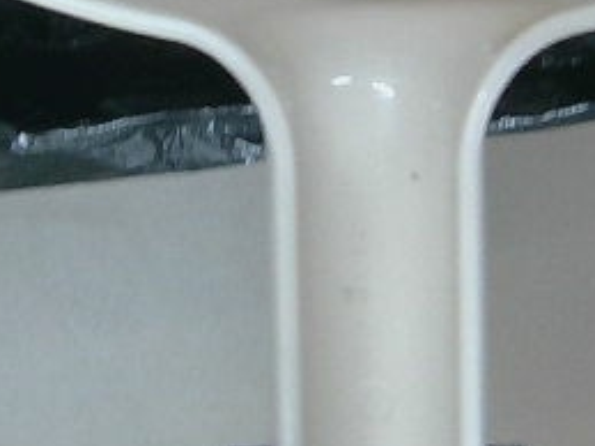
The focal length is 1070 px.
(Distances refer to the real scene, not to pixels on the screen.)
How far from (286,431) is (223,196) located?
10.61 inches

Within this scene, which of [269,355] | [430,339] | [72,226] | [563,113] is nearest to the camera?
[430,339]

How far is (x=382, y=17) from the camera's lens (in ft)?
0.50

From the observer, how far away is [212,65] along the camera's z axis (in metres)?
0.29

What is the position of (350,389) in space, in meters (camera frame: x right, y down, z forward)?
(0.007, 0.023, 0.148)

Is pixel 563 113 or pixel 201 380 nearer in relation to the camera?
pixel 563 113

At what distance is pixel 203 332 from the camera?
17.08 inches

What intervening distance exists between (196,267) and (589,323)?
0.544 ft

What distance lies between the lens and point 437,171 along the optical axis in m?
0.15

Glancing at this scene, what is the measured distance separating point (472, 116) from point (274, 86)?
1.10 inches

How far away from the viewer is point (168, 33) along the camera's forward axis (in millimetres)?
143

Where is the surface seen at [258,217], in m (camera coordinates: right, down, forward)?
(-0.015, -0.002, 0.418)

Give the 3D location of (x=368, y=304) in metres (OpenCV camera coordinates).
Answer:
(0.010, 0.011, 0.148)

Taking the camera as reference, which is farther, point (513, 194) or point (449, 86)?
point (513, 194)

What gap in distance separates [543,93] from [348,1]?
0.13 meters

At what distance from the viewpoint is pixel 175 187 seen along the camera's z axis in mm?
410

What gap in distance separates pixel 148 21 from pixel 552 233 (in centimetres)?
31.7

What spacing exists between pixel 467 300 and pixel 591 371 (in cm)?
33.1

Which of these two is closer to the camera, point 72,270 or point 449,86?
point 449,86

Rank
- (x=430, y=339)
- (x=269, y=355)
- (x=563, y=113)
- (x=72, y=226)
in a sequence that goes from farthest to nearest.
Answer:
(x=269, y=355)
(x=72, y=226)
(x=563, y=113)
(x=430, y=339)

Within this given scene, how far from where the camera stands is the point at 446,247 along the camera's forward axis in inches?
5.87

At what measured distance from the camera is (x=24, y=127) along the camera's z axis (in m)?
0.28

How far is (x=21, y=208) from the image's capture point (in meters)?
0.41
